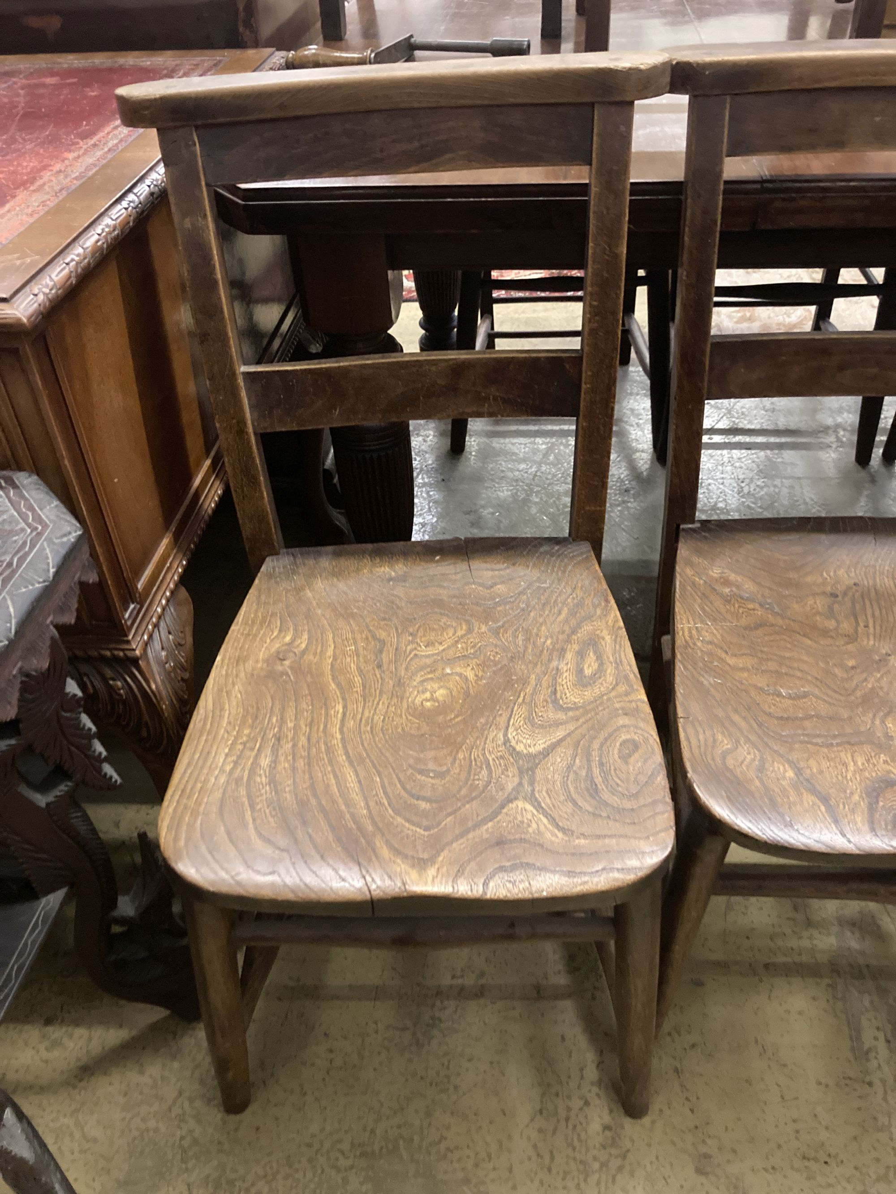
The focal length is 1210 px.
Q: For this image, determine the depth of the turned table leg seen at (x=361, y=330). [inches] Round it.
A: 59 in.
